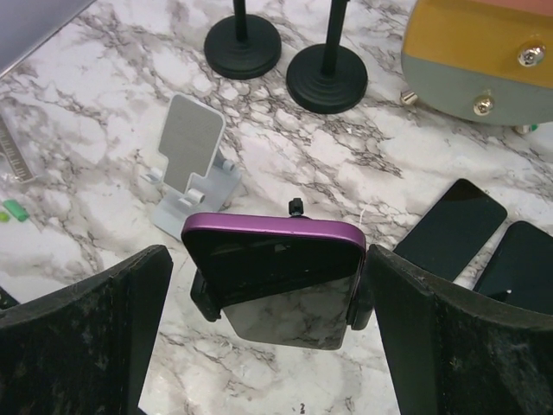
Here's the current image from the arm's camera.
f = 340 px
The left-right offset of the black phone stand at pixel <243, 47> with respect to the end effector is 4.3 centimetres left.
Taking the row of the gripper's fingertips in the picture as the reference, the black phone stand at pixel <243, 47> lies above it.
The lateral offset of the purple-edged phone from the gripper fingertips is 0.7 centimetres right.
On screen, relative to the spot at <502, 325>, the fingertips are higher.
